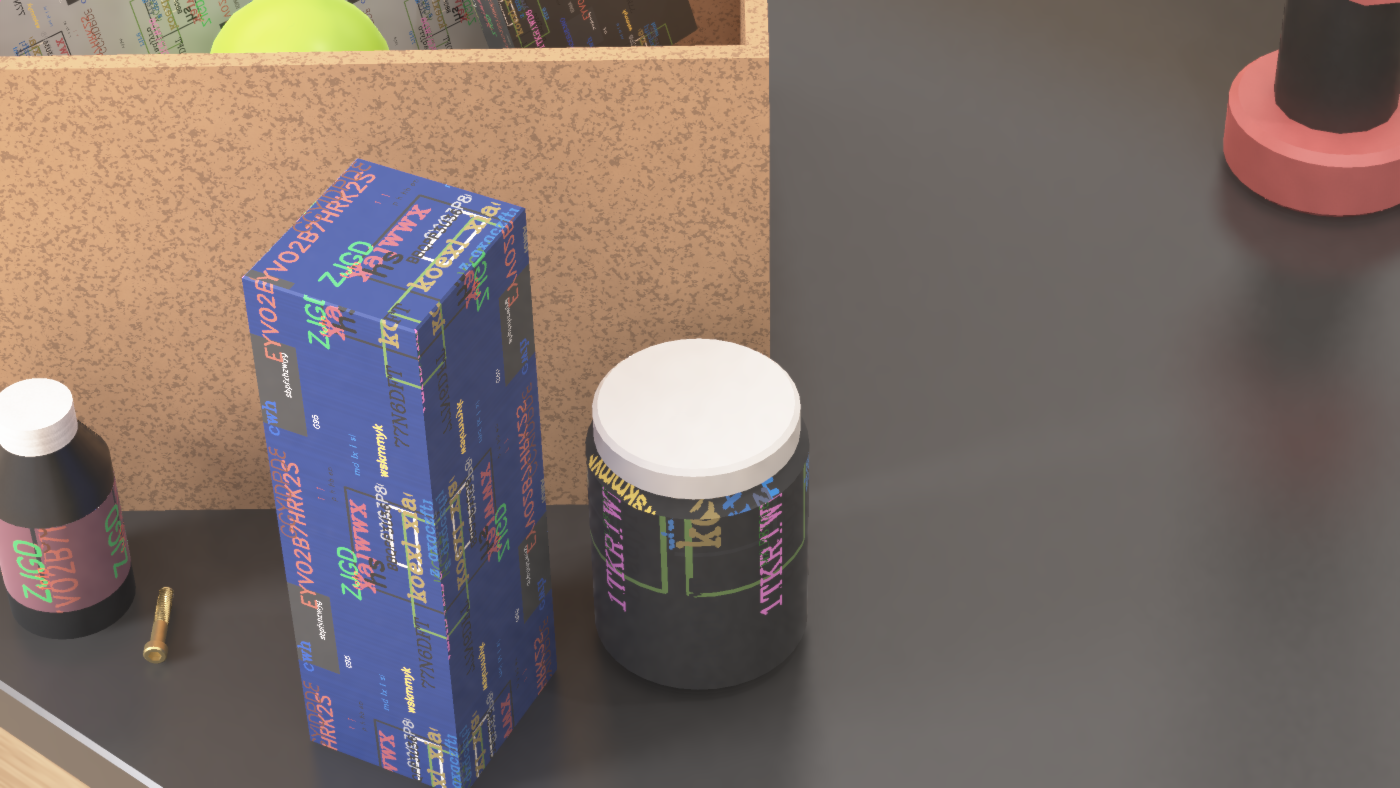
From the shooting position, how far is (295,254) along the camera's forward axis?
1.011 m

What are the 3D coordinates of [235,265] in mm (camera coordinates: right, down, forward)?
(-178, -49, 1165)

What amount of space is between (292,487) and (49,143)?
0.173 meters

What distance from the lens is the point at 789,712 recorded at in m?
1.158

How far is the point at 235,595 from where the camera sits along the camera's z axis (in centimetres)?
121.1

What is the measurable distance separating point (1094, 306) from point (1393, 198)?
15.5cm

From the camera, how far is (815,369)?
1309 mm

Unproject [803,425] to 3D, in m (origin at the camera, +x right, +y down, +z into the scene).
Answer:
(0.039, 0.012, 1.137)

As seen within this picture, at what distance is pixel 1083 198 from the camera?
139.7 centimetres

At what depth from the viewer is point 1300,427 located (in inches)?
50.23

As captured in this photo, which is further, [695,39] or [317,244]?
[695,39]

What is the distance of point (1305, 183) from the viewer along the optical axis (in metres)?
1.370

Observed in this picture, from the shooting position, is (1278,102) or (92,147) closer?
(92,147)

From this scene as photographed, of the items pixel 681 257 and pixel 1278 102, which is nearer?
pixel 681 257

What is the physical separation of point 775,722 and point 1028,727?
96mm

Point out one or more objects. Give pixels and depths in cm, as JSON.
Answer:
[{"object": "bottle", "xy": [59, 517], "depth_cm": 115.3}, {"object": "box", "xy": [407, 468], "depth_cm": 102.4}]

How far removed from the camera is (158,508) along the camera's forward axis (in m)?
1.249

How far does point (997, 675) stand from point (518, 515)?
20.4 centimetres
